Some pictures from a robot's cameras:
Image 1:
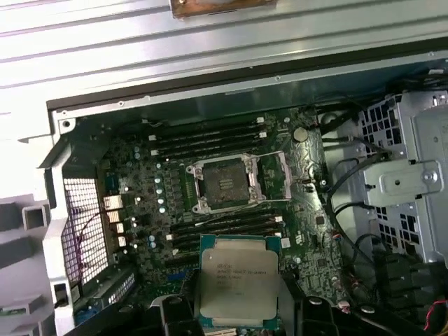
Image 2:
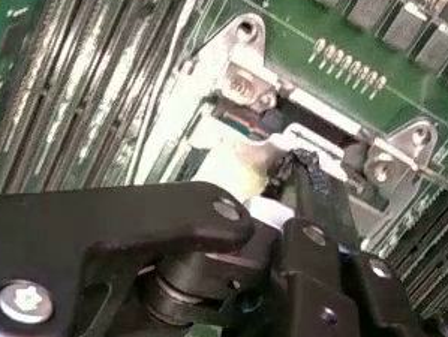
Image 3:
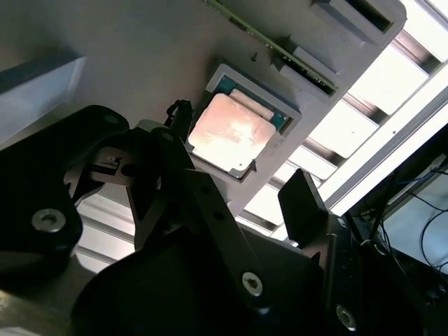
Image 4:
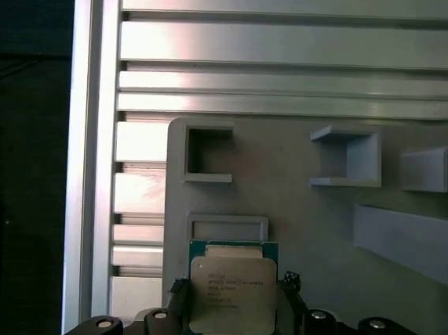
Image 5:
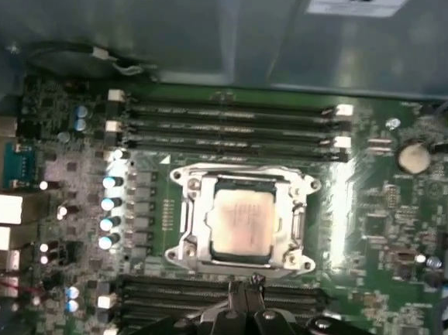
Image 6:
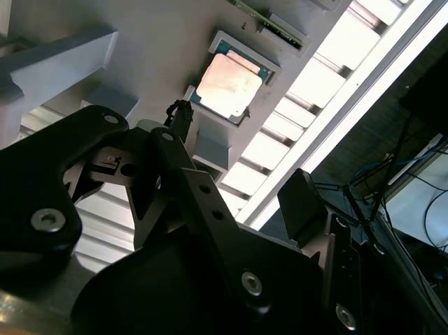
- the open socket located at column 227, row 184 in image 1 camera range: 38.6 centimeters.
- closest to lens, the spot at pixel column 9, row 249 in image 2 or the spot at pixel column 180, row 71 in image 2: The spot at pixel column 9, row 249 in image 2.
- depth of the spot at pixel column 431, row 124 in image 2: 16.5 centimeters.
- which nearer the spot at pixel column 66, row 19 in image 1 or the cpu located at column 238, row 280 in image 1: The cpu located at column 238, row 280 in image 1.
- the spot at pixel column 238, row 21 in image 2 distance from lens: 15.9 centimeters.
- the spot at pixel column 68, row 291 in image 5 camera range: 20.8 centimeters.
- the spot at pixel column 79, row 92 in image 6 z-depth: 24.3 centimeters.
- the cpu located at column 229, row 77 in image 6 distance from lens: 21.7 centimeters.
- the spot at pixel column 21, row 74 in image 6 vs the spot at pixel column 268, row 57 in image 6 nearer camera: The spot at pixel column 21, row 74 in image 6.
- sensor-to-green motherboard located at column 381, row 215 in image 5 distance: 21.3 centimeters.
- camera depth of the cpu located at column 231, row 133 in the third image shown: 16.7 centimeters.
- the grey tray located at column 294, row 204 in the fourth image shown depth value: 23.3 centimeters.
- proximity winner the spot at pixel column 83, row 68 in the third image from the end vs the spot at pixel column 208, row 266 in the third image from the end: The spot at pixel column 208, row 266 in the third image from the end.
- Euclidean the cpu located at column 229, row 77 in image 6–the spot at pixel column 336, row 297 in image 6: 17.9 centimeters.
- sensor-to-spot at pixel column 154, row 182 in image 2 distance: 17.8 centimeters.
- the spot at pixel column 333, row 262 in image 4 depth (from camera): 23.2 centimeters.
